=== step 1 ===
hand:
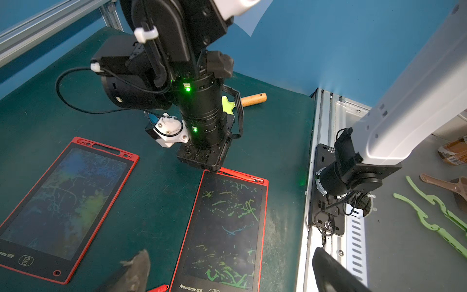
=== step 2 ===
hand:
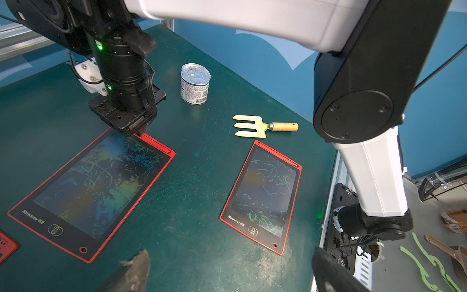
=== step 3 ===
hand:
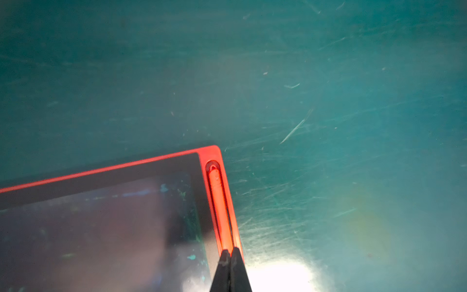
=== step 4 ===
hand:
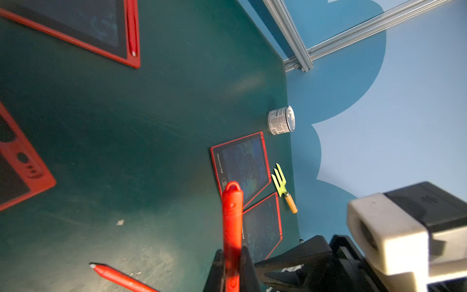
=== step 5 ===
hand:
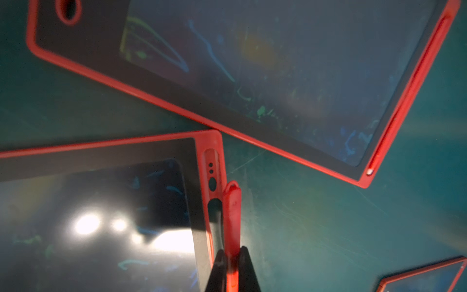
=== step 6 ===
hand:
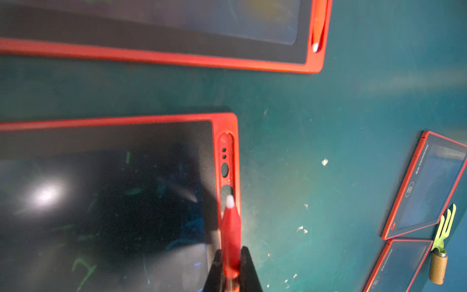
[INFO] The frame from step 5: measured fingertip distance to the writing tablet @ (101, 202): 73 mm
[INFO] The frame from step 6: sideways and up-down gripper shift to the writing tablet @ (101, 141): 54 mm to the left, then 63 mm up
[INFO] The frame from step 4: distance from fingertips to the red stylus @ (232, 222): 27 mm
